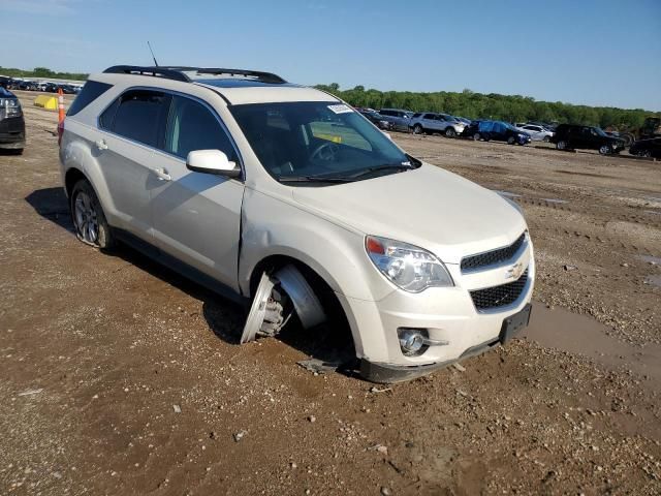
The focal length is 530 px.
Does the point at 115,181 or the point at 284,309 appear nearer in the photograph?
the point at 284,309

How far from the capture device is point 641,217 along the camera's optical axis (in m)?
9.28

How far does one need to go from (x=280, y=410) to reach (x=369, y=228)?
3.86 ft

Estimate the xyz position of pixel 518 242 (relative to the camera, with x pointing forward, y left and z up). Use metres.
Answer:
(3.50, -1.24, 0.04)

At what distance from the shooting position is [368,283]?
117 inches

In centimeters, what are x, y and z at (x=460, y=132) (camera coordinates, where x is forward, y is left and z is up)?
(3538, -862, 766)

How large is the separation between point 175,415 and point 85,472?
56 cm

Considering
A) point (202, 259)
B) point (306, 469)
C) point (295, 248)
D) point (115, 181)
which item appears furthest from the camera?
point (115, 181)

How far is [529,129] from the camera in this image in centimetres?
4069

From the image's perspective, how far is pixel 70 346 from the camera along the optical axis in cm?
370

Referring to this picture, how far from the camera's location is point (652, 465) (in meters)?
2.75

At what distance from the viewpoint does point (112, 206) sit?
4.93 metres

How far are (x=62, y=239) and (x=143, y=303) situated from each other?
7.20 feet

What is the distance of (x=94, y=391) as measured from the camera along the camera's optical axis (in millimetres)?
3197

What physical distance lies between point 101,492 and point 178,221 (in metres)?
2.13

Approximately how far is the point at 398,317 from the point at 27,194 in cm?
716

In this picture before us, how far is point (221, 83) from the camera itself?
4336 mm

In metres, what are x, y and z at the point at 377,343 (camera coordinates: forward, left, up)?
(3.03, -0.27, -0.54)

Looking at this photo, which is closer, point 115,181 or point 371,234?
point 371,234

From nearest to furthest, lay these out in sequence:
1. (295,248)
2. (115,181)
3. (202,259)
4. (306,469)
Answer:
1. (306,469)
2. (295,248)
3. (202,259)
4. (115,181)

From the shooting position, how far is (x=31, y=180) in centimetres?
902

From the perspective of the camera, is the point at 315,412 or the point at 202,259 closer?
the point at 315,412

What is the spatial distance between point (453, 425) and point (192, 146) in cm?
273
